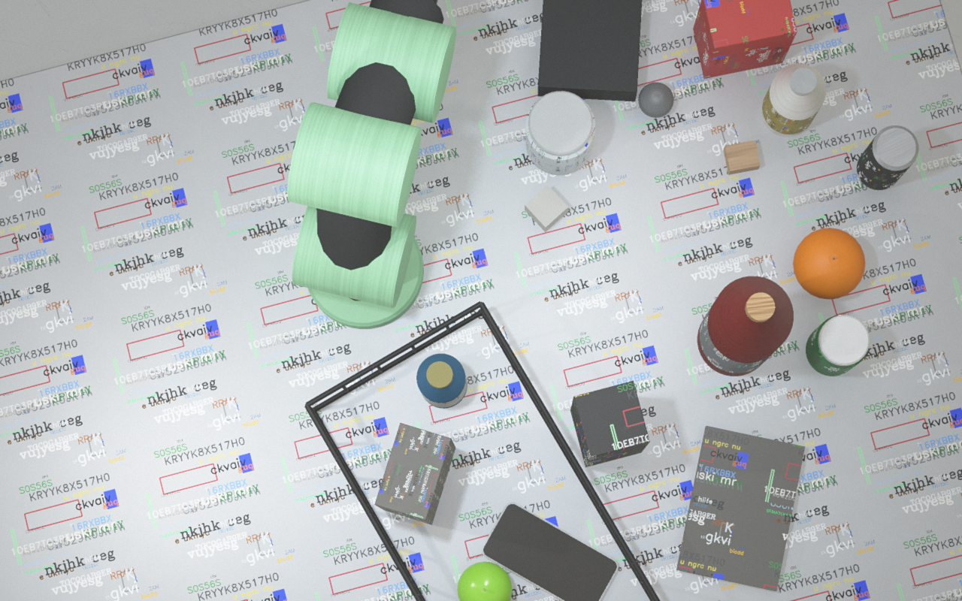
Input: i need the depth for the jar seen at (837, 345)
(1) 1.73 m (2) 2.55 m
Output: 2
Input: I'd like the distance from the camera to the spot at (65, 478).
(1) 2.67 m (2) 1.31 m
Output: 1
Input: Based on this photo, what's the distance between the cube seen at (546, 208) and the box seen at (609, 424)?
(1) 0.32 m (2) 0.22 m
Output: 1
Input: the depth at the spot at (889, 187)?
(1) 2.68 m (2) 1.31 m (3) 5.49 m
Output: 1
